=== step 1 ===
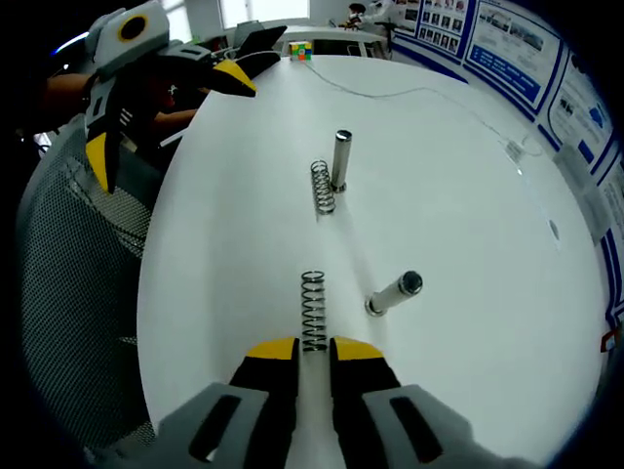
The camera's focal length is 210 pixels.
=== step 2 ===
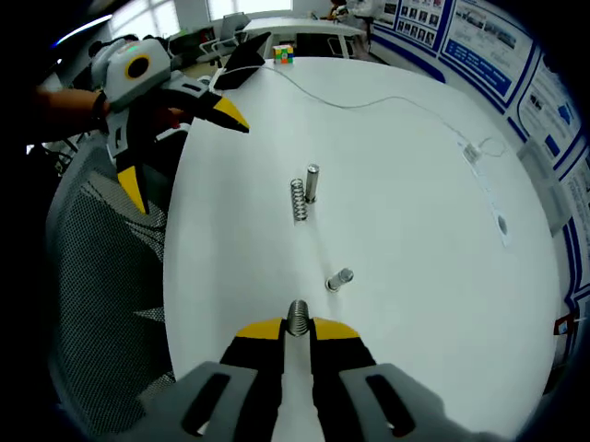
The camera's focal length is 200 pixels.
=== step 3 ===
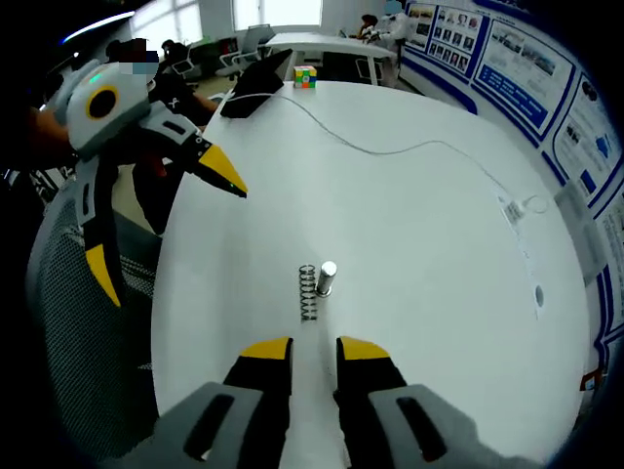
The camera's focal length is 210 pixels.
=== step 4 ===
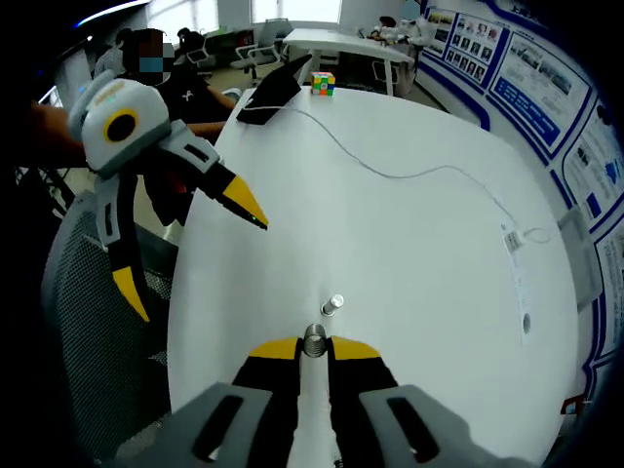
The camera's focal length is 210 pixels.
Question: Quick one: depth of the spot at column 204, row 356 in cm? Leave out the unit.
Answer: 18.2

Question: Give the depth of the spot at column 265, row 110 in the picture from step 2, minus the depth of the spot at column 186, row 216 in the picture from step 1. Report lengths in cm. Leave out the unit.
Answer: 15.1

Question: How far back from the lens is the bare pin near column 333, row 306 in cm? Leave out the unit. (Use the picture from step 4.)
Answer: 17.1

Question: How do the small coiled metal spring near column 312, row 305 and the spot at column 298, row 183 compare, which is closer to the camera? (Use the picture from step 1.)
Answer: small coiled metal spring near column 312, row 305

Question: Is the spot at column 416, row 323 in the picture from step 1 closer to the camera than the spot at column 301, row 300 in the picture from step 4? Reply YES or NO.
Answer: YES

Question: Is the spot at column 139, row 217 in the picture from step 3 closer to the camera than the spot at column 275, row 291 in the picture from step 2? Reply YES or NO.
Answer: NO

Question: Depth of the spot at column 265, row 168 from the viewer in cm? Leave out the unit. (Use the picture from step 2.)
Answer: 25.7

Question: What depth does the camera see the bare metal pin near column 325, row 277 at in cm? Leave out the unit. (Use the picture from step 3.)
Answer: 15.1

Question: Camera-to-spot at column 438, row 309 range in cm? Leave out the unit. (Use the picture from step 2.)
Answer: 18.1

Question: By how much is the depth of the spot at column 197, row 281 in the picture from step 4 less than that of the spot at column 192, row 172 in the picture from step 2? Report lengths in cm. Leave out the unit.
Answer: 3.7

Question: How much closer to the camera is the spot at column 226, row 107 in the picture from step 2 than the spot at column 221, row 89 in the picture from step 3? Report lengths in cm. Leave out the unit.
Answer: 177.0

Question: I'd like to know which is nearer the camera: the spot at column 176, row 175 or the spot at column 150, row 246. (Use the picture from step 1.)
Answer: spot at column 150, row 246

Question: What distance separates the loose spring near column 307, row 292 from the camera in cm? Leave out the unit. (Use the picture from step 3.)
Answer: 19.4

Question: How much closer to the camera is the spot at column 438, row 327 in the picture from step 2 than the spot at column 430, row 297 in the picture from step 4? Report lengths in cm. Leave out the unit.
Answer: 6.0

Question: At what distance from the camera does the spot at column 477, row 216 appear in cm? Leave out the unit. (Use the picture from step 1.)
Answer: 16.9

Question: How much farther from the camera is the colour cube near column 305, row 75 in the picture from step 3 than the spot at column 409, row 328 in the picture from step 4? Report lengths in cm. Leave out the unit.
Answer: 19.8

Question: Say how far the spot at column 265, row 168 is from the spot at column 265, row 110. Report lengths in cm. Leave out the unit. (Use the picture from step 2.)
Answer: 15.4

